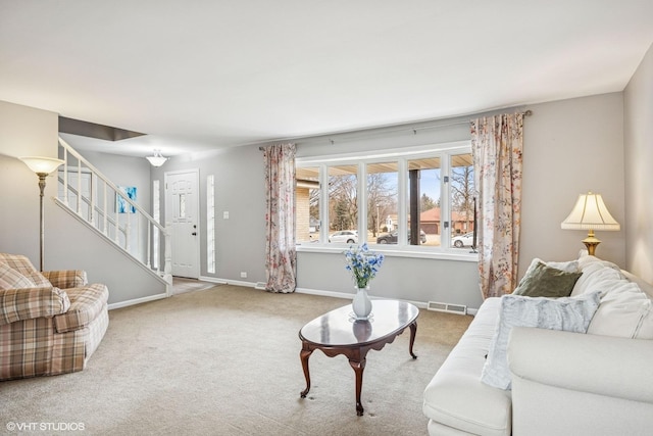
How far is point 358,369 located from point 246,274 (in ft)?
14.0

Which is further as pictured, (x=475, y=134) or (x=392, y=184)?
(x=392, y=184)

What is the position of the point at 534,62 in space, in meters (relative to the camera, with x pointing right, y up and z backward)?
(1.62, 1.21, -2.89)

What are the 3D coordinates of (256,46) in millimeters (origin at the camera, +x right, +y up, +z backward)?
(-489, 1198, -2584)

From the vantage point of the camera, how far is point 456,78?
3191 millimetres

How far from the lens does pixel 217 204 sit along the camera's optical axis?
647 cm

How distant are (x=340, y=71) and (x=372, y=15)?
87cm

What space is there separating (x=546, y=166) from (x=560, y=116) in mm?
522

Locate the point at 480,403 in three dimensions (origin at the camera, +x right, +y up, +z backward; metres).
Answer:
(0.61, -0.74, -1.46)

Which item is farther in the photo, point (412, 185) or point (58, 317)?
point (412, 185)

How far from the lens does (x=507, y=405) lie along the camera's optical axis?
1430 millimetres

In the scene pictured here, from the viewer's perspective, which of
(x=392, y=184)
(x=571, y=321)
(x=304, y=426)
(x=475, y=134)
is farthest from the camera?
(x=392, y=184)

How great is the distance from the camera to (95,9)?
212 cm

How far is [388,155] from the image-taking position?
4.95 meters

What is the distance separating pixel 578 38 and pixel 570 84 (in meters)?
1.03

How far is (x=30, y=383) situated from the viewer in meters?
2.62

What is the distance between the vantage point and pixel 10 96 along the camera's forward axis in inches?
145

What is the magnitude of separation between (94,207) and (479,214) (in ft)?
15.4

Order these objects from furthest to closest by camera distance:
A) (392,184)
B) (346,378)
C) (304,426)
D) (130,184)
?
(130,184)
(392,184)
(346,378)
(304,426)

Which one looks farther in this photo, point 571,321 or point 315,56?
point 315,56

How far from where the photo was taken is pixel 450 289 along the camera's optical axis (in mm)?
4488

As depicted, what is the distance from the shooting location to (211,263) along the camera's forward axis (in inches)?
262

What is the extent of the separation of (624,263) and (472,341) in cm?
246
